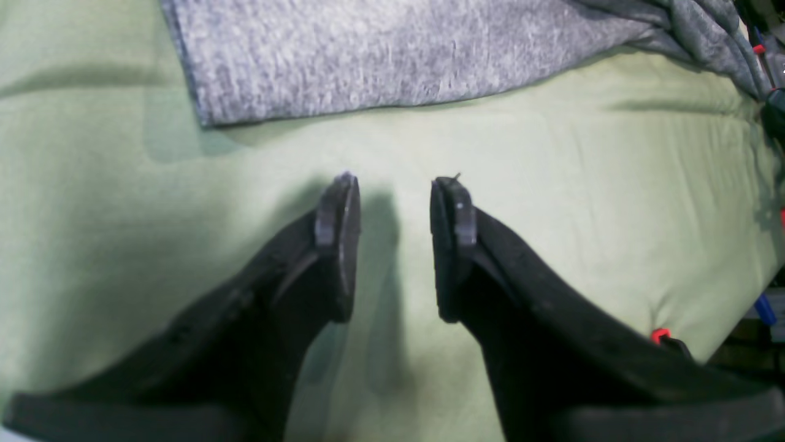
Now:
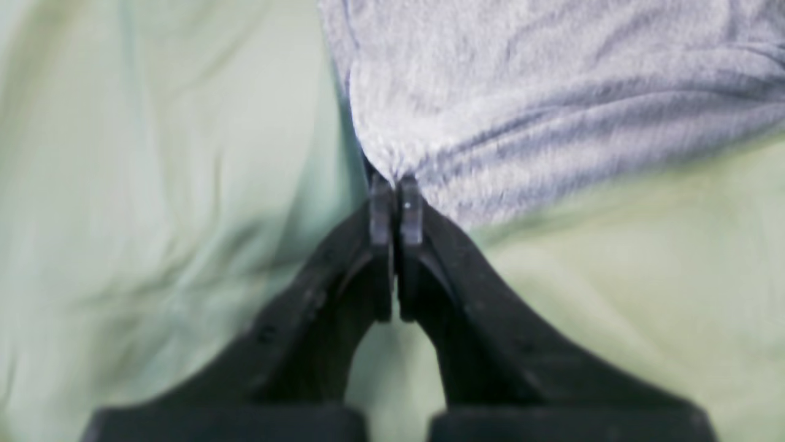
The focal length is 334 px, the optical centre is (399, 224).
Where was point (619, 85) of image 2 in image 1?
out of view
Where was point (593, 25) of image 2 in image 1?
out of view
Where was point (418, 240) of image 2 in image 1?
on the gripper
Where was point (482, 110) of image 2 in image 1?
out of view
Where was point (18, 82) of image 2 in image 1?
out of view
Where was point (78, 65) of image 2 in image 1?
out of view
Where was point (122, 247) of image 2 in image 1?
out of view
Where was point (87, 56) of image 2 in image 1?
out of view
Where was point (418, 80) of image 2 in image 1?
out of view
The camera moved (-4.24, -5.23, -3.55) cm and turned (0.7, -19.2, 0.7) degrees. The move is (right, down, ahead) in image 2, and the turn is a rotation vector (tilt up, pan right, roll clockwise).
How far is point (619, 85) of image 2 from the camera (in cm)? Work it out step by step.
In image 1: out of view, so can't triangulate
Estimated depth ≈ 18.3 cm
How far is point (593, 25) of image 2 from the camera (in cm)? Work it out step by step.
In image 1: out of view, so can't triangulate
Estimated depth ≈ 18.9 cm
